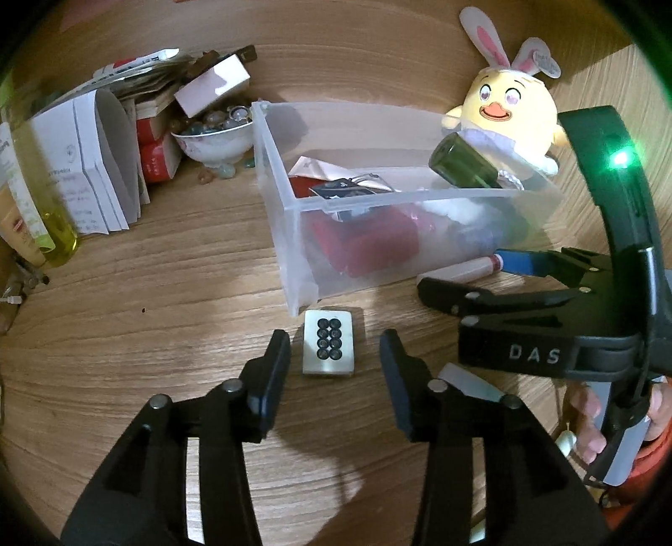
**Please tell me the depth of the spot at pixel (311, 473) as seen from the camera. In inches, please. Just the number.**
3.7

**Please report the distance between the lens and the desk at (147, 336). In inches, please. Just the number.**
4.9

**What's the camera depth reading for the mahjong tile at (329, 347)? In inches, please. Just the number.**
4.9

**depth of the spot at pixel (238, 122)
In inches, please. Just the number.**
8.0

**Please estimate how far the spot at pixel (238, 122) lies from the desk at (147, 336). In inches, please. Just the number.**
7.8

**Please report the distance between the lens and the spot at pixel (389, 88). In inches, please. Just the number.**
11.6

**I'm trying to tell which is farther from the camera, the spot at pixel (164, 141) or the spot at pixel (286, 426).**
spot at pixel (164, 141)

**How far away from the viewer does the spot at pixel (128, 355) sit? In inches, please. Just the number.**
4.5

